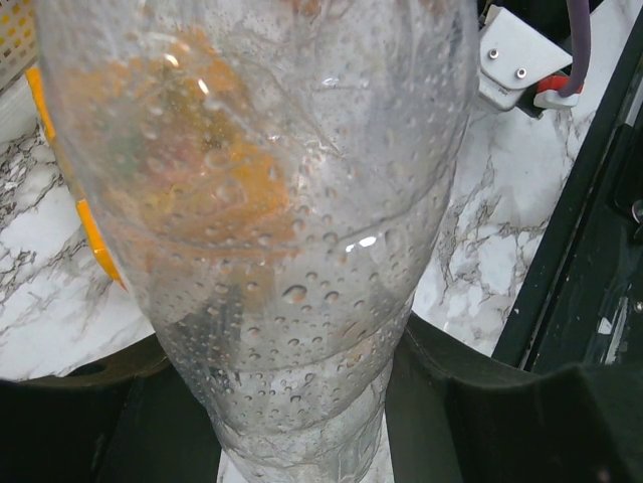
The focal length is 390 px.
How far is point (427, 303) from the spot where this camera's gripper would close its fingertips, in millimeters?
213

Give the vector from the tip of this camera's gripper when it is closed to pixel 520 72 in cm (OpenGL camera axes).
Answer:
(12.1, 11.9, -7.8)

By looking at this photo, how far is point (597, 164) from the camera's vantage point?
1.378ft

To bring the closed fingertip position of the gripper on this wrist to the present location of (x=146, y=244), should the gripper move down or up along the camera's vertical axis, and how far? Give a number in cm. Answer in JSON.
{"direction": "up", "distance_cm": 1.9}

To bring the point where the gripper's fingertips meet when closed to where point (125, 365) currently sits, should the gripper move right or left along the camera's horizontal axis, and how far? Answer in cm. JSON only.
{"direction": "left", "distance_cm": 3.3}

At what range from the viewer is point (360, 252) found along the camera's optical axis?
0.199ft

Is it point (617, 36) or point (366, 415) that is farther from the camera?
point (617, 36)

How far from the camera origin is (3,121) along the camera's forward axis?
1.004ft

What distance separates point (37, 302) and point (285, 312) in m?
0.297

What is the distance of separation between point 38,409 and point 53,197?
1.026ft

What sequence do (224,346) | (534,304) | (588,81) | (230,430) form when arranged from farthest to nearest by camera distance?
(588,81) → (534,304) → (230,430) → (224,346)

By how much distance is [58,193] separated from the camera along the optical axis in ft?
0.988

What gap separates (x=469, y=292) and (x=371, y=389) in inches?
10.88

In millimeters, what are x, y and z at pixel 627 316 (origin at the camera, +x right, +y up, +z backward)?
(288, -66, -369)

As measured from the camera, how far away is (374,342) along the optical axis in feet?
0.262

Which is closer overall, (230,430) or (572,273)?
(230,430)

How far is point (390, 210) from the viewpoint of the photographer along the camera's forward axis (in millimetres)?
61

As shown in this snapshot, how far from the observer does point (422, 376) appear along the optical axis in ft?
0.251

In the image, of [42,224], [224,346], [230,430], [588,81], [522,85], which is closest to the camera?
[224,346]

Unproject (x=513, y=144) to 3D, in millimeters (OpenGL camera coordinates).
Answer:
(192, 103, -396)

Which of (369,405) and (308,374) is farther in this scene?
(369,405)

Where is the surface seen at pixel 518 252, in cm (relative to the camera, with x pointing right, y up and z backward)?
(18.3, -0.5, -36.7)

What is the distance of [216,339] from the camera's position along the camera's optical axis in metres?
0.069

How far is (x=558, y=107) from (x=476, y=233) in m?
0.154

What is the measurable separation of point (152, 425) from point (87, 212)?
0.202 meters

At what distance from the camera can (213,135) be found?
5.1 cm
